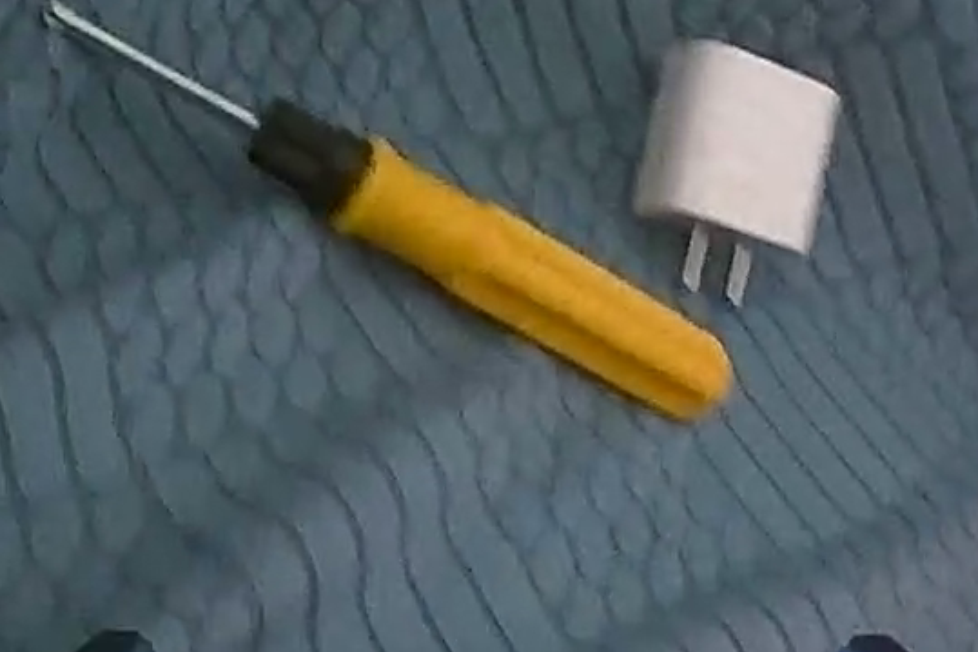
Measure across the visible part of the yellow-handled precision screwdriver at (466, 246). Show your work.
Actual size ≈ 16.1 cm
Edge pixels: (48, 10), (725, 392)
Size in pixels = √((725 − 48)² + (392 − 10)²) = 777 px
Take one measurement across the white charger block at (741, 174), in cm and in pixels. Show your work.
Actual size ≈ 4.6 cm
Edge pixels: (642, 152), (821, 193)
Size in pixels = √((821 − 642)² + (193 − 152)²) = 184 px
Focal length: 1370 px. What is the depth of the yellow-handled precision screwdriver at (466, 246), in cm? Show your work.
Depth = focal length × actual size ÷ size in pixels = 1370 × 16.1 ÷ 777 = 28.4 cm
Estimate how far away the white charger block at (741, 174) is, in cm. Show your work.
Depth = focal length × actual size ÷ size in pixels = 1370 × 4.6 ÷ 184 = 34.2 cm
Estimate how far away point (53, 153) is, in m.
0.24
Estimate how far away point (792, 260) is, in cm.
34.8
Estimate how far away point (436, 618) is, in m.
0.24
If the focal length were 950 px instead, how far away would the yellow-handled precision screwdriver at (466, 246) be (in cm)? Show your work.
Depth = focal length × actual size ÷ size in pixels = 950 × 16.1 ÷ 777 = 19.7 cm
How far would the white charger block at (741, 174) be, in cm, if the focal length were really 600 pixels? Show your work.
Depth = focal length × actual size ÷ size in pixels = 600 × 4.6 ÷ 184 = 15.0 cm
